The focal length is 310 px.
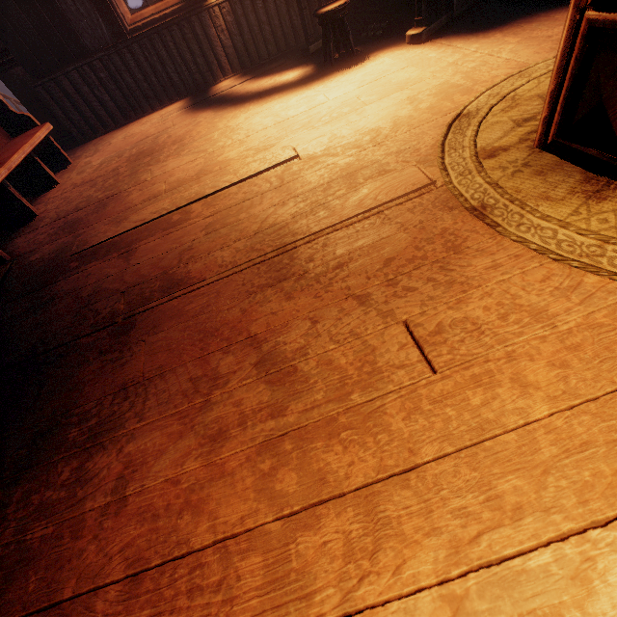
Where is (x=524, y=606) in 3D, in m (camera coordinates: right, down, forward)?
(0.49, 0.67, 0.69)

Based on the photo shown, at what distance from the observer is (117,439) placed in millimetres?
1282

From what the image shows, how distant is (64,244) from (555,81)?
3.53 metres

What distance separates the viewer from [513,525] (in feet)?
2.56

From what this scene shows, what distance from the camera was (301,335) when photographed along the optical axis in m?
1.34

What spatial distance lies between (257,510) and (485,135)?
2249 millimetres

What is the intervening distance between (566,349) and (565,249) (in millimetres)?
458

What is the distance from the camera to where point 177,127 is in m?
3.95

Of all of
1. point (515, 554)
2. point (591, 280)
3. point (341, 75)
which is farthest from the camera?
point (341, 75)

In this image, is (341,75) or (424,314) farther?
(341,75)

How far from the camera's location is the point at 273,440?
3.58ft

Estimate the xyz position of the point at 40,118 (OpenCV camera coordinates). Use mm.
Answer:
(-4039, -2864, 4641)

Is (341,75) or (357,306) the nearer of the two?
(357,306)

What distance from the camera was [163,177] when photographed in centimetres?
299

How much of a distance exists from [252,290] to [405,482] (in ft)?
3.60

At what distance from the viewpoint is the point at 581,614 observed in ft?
2.18

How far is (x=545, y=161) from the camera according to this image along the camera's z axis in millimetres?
1558

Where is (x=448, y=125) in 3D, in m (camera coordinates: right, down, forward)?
(0.93, -1.21, 2.04)

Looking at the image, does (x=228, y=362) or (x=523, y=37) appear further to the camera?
(x=523, y=37)

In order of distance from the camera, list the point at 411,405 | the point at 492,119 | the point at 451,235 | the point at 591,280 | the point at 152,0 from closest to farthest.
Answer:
the point at 411,405
the point at 591,280
the point at 451,235
the point at 492,119
the point at 152,0

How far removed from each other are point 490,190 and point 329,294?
97 cm

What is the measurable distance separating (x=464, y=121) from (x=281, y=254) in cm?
151

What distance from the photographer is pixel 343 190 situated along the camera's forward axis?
6.40 feet
